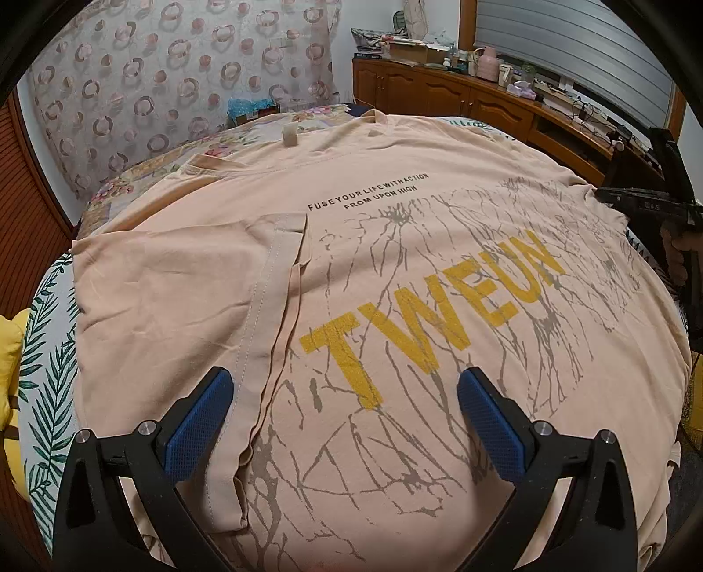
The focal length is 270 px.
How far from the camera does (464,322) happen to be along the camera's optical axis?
0.127 metres

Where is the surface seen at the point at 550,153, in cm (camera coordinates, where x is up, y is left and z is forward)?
(62.8, -91.0, 81.3)

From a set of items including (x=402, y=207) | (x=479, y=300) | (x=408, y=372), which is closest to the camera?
(x=408, y=372)

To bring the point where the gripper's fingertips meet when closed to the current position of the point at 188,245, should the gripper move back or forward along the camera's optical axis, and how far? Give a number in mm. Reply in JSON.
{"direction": "forward", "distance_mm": 25}

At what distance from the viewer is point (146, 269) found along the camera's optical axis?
0.145 meters

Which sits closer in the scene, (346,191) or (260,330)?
(260,330)

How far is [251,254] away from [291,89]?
202.1 cm

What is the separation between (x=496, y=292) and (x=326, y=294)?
95mm

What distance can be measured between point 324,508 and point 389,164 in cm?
24.5

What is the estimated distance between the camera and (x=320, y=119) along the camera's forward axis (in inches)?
41.13

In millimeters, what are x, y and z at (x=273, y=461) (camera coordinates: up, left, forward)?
(-65, 28, 90)

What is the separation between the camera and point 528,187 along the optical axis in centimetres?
21.1

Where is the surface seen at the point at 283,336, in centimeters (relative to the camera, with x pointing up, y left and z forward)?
(-1.9, 2.8, 12.3)

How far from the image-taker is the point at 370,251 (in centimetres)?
15.4

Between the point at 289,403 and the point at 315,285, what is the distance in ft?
0.202

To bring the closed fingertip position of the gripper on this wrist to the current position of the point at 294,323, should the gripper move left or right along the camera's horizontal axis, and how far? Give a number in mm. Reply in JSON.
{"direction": "left", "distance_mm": 23}

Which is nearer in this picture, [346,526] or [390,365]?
[346,526]

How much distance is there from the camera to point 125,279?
0.140 m

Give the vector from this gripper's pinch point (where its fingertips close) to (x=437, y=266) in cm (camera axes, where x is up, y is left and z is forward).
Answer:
(5.2, -5.4, 1.9)

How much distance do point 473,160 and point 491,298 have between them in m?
0.180

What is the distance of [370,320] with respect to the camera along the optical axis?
0.423 ft

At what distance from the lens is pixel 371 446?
0.094m

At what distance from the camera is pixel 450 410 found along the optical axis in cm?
10.1

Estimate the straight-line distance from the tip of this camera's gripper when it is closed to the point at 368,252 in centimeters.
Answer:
6.5

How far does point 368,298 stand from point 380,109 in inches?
80.01

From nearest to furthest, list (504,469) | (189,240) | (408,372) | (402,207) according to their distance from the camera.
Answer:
(504,469)
(408,372)
(189,240)
(402,207)

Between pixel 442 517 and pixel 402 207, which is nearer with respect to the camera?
pixel 442 517
